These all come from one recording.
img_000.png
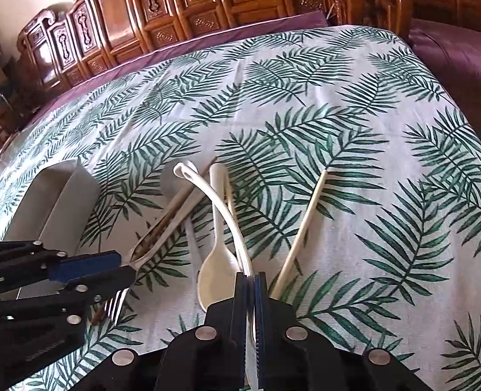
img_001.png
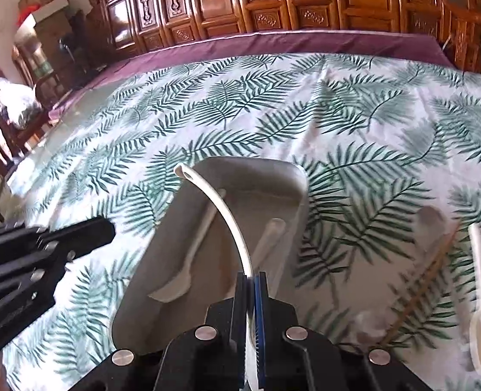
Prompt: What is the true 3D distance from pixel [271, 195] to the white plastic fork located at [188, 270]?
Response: roughly 11.5 cm

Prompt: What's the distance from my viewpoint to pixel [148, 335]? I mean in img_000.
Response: roughly 18.0 cm

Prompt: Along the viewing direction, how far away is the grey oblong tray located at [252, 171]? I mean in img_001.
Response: roughly 26.5 cm

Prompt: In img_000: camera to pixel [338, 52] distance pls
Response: roughly 38.4 cm

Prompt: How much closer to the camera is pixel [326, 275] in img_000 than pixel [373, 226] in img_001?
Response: 5.9 cm

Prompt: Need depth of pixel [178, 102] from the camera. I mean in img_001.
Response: roughly 50.1 cm

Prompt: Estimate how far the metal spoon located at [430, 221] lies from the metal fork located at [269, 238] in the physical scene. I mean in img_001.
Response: roughly 16.0 cm

